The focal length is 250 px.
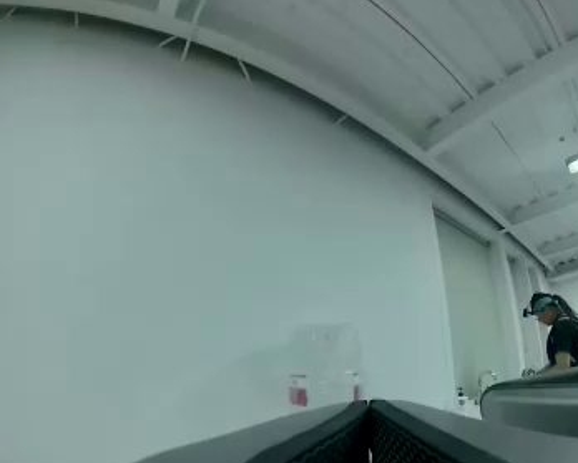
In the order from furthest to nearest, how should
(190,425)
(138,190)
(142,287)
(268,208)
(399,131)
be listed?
(399,131) → (268,208) → (138,190) → (142,287) → (190,425)

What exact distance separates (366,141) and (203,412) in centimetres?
185.9

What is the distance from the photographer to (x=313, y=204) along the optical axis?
132.8 centimetres

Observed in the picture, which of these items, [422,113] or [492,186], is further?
[492,186]

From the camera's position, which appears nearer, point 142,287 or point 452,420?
point 452,420

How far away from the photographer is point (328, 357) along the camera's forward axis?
74.7cm

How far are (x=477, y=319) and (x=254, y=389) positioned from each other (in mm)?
2276

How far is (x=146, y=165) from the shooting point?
3.477 feet

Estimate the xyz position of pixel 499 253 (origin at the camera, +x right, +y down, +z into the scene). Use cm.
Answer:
(255.6, 16.9, 239.9)

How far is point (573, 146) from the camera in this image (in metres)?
1.38

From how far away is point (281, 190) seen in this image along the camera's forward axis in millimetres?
1285

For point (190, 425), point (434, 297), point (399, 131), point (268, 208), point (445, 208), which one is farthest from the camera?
point (445, 208)

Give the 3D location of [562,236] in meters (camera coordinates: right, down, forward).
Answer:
(4.161, -0.153, 2.482)

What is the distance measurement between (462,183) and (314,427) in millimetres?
2493

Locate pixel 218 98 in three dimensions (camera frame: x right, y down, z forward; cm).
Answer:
(-39.5, -70.8, 135.1)

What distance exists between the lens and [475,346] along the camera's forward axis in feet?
5.73

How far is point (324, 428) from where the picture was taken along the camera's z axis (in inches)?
2.72

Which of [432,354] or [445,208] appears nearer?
[432,354]

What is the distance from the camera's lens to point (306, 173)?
4.585ft

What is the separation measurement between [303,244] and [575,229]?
4.27 meters

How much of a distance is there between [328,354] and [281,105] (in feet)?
4.64

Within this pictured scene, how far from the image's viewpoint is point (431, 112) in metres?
1.66

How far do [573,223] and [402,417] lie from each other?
4463mm
